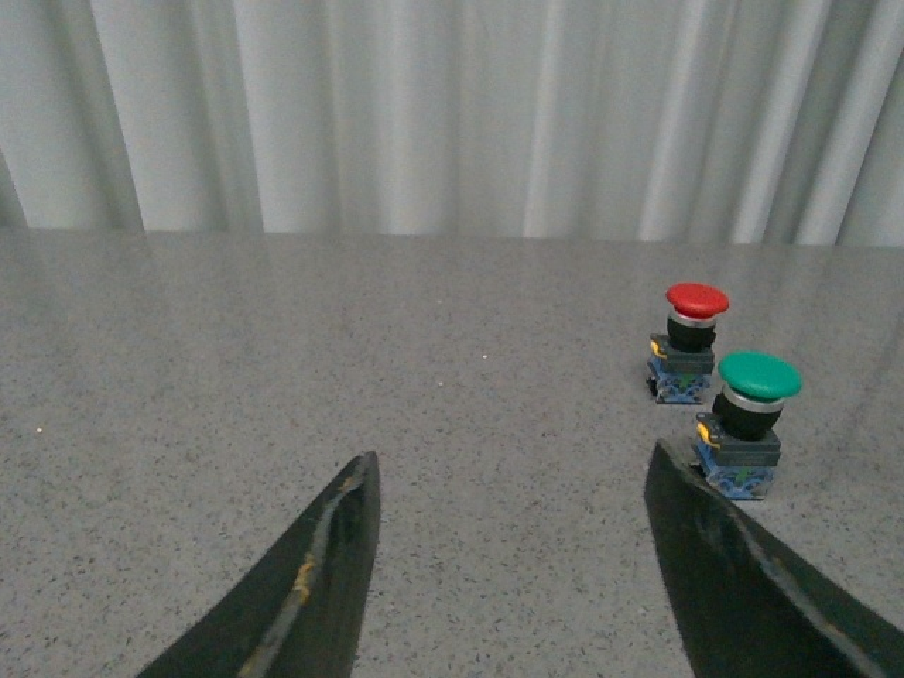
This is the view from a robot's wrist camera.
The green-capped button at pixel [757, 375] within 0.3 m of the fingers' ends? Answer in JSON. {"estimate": true}
